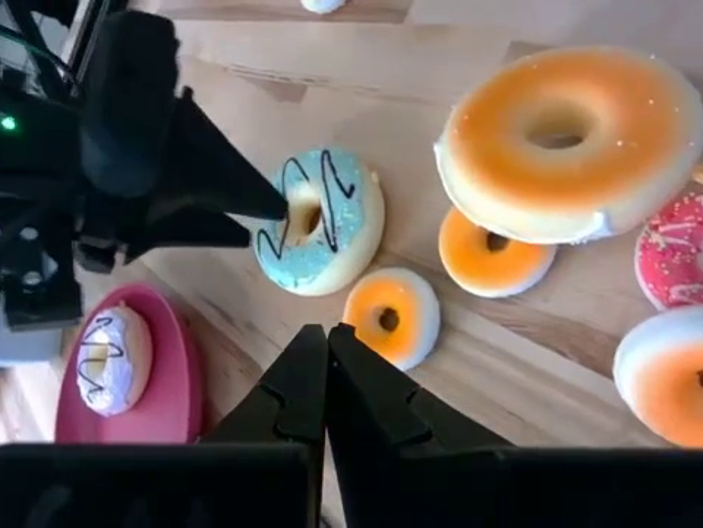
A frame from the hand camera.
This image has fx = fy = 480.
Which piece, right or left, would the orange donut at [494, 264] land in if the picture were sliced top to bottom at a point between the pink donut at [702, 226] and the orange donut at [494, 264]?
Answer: left
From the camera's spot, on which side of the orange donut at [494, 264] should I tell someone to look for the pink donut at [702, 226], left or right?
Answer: right
